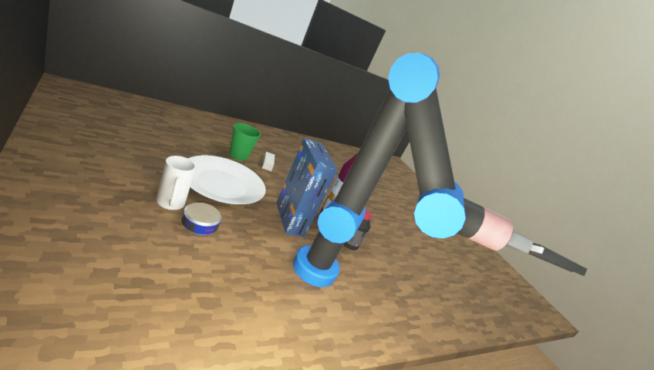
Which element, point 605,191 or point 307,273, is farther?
point 605,191

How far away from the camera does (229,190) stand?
1029 mm

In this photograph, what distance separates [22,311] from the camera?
54.1 cm

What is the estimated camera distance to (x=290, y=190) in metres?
1.005

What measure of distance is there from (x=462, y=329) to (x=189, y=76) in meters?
1.211

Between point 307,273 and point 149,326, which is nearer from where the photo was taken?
point 149,326

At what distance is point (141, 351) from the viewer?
0.562 metres

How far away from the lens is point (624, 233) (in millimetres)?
2257

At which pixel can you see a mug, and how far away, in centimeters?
(175,182), 80.8 centimeters

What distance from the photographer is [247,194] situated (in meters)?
1.046

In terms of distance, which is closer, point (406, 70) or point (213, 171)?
point (406, 70)

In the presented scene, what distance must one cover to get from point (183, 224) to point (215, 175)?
0.866 ft

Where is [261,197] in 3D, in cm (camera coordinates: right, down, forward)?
(-18.5, 3.6, 103.2)

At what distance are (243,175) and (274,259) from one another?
1.146ft

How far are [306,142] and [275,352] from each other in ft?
1.716

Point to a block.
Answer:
(268, 161)

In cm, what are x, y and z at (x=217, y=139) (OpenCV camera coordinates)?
(-38.0, -15.6, 127.2)

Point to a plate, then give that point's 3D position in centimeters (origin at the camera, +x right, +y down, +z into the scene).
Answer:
[226, 180], at (-29.2, -1.2, 106.6)

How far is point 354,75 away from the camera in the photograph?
1.604 metres

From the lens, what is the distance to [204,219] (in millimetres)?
832

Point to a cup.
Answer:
(243, 141)
